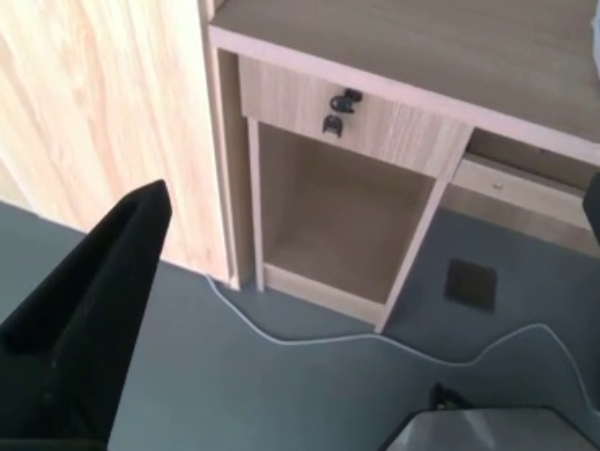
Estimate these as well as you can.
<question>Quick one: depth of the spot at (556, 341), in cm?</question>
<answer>115.9 cm</answer>
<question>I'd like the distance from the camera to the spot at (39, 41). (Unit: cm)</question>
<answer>71.6 cm</answer>
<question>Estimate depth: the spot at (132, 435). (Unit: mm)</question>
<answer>1030 mm</answer>
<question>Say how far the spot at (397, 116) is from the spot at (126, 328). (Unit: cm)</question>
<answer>54.4 cm</answer>
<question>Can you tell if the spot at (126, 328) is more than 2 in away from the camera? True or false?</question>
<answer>True</answer>
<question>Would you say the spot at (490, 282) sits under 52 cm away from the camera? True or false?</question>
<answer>False</answer>
